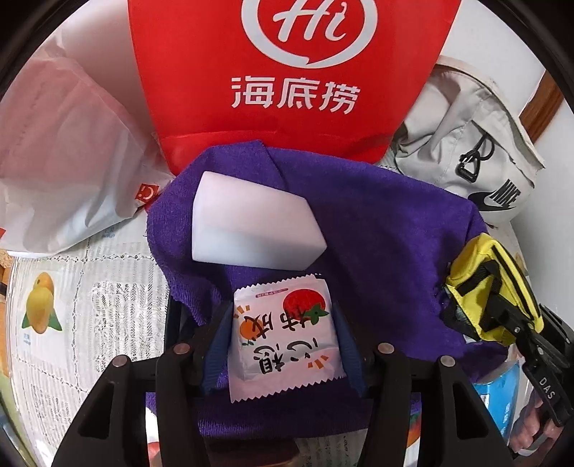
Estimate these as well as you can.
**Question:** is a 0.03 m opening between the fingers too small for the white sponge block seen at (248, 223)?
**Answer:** Yes.

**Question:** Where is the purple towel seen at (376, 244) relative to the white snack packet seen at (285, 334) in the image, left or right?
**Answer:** Right.

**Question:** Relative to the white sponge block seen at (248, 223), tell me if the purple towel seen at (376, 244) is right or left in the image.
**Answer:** Right.

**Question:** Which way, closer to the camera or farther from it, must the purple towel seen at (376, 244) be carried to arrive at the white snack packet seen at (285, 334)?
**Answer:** Closer.

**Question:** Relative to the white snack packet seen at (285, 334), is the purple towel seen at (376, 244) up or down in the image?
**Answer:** Up.

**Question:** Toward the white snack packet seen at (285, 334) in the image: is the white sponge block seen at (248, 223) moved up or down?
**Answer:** Down.

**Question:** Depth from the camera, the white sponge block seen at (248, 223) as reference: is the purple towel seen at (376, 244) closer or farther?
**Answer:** Farther.

